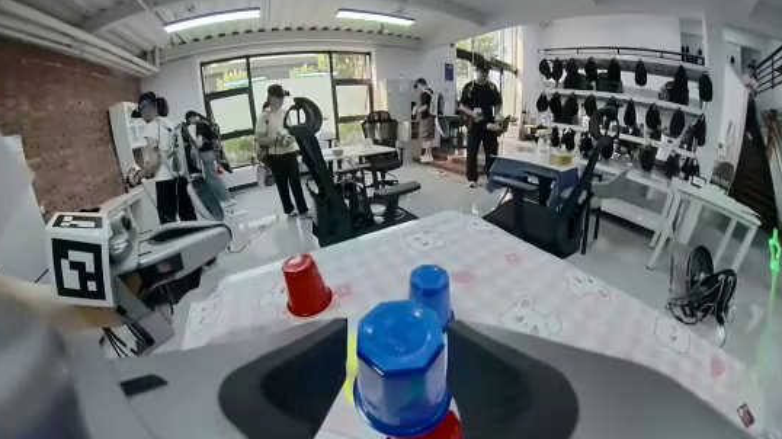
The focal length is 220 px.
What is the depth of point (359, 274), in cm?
38.7
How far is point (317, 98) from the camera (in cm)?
414.3
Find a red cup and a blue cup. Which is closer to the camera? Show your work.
Red cup: at (308, 295), depth ≈ 29.3 cm
Blue cup: at (428, 290), depth ≈ 24.2 cm
Comparison: 24.2 < 29.3
Closer to the camera: blue cup
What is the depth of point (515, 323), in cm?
26.4
